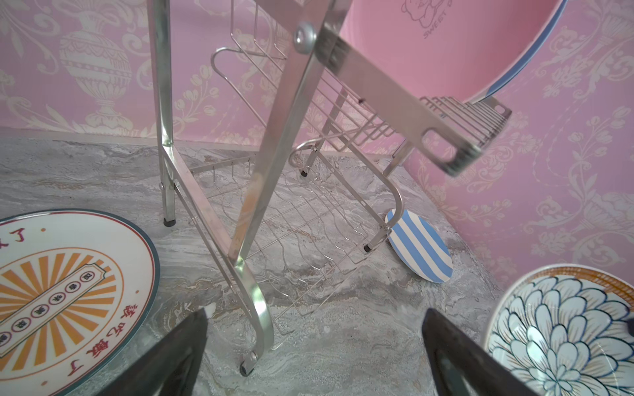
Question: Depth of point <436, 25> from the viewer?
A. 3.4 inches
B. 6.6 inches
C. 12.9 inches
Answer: B

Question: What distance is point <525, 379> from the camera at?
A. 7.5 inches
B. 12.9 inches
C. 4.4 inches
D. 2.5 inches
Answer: A

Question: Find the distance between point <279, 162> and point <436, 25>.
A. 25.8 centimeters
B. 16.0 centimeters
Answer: B

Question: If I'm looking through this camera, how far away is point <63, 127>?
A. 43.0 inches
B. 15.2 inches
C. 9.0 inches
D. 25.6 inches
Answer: B

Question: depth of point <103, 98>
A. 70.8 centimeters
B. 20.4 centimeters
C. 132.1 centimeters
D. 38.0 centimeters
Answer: D

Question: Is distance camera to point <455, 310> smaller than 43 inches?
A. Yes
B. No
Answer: A

